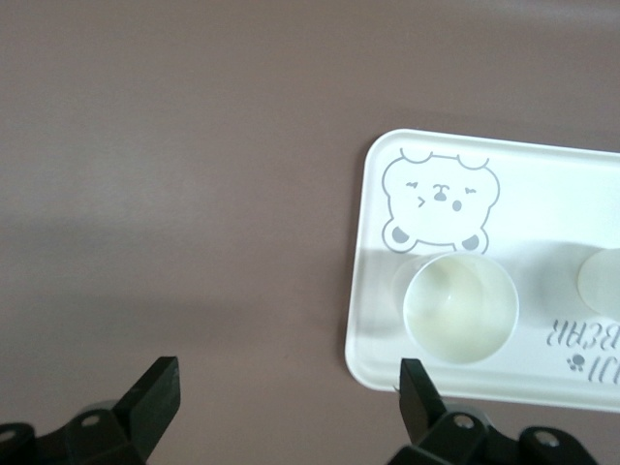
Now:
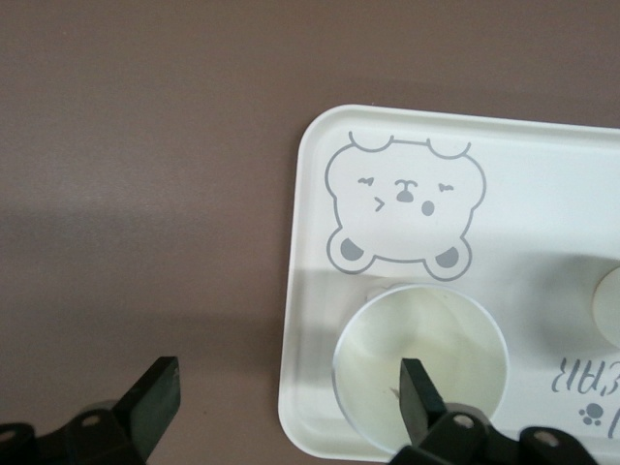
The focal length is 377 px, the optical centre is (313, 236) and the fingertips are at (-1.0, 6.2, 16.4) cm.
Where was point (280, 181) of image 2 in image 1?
[348, 183]
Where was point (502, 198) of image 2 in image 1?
[512, 199]
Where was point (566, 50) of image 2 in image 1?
[560, 92]
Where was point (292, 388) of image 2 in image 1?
[354, 339]
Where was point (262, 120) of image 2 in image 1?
[335, 138]
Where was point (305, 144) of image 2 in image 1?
[370, 157]
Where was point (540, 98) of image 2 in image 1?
[540, 126]
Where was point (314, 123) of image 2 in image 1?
[377, 142]
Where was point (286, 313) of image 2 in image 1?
[353, 281]
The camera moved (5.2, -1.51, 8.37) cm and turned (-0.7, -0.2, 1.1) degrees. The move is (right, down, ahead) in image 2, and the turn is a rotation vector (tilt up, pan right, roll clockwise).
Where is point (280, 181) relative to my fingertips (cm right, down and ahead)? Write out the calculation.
In image 1: (348, 183)
Lens distortion: small
Corrected for the turn = (348, 183) rotated by (0.7, 0.2, -1.1) degrees = (348, 178)
Shift in x = 348 - 280 = 68 px
Pixels from centre = 348 - 313 = 35 px
Depth = (focal length * move right - pixels from centre * move ahead) / shift = (377 * 5.2 - 35 * 8.37) / 68 = (1960.4 - 292.95) / 68 = 1667.45 / 68 = 24.5 cm
Right of the camera = (x - centre x) * depth / focal length = (280 - 313) * 24.5 / 377 = -2.1 cm
Down from the camera = (y - centre y) * depth / focal length = (181 - 236) * 24.5 / 377 = -3.6 cm
Offset = (right, down, depth) - fingertips = (-2.1, -3.6, 24.5) - (-1.0, 6.2, 16.4) = (-1.1, -9.8, 8.1) cm
Between the fingers? no
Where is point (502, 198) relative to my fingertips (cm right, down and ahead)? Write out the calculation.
In image 1: (512, 199)
Lens distortion: small, but the shift is too small to rely on once the turn is undone
Depth by eye: about 24.1 cm
Right of the camera = (x - centre x) * depth / focal length = (502 - 313) * 24.1 / 377 = 12.1 cm
Down from the camera = (y - centre y) * depth / focal length = (198 - 236) * 24.1 / 377 = -2.4 cm
Offset = (right, down, depth) - fingertips = (12.1, -2.4, 24.1) - (-1.0, 6.2, 16.4) = (13.1, -8.6, 7.7) cm
Between the fingers? no
